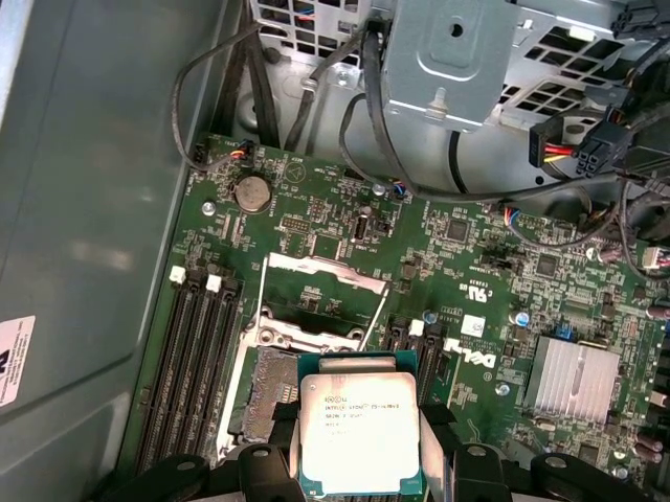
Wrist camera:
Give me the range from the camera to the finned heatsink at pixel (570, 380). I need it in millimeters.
It's 237 millimeters away.
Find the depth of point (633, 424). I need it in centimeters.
Around 24.9 centimeters.
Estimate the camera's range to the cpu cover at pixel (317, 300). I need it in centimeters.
I'd say 24.5 centimeters.
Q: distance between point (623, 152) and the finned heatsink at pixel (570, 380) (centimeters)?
About 13.4 centimeters apart.
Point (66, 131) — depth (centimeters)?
About 13.1 centimeters.
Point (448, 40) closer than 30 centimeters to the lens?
Yes.
